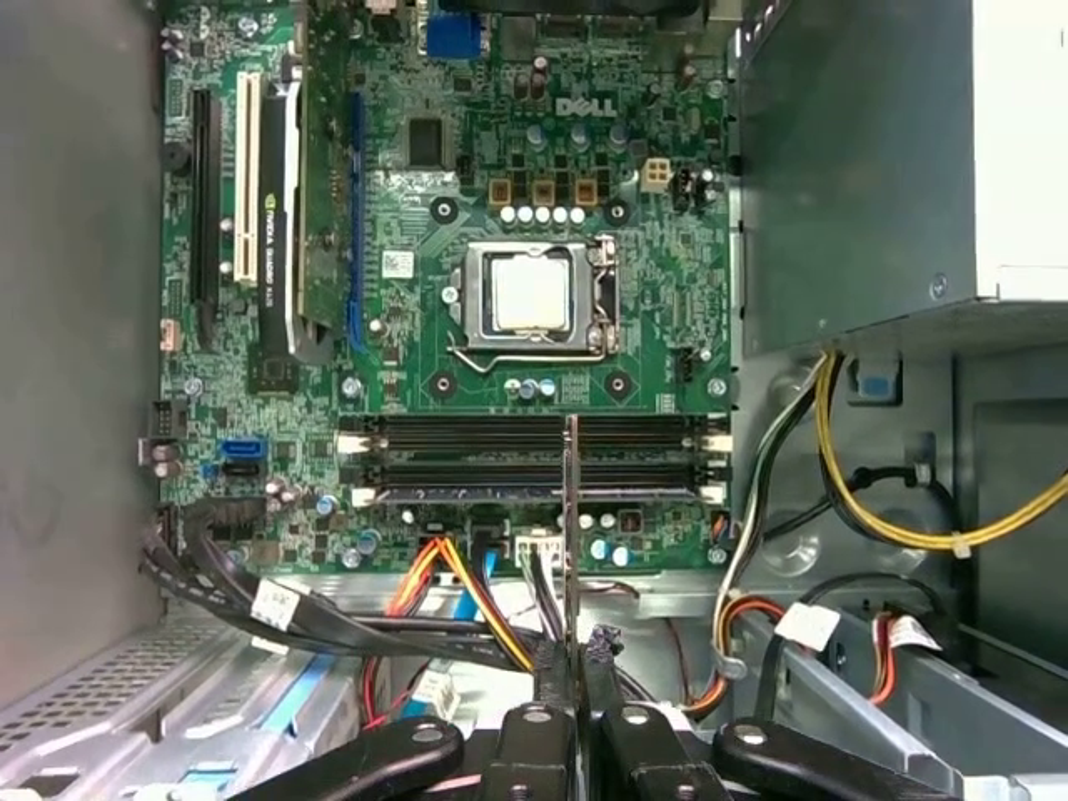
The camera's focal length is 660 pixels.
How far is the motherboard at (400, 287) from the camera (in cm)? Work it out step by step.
True size ≈ 24.3 cm
Opposite edges: (162, 287), (728, 287)
Size in pixels = 728 - 162 = 566 px
Distance = focal length × true size / size in pixels = 660 × 24.3 / 566 = 28.3 cm
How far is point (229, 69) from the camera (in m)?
0.28
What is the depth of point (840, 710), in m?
0.18
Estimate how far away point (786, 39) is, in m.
0.25
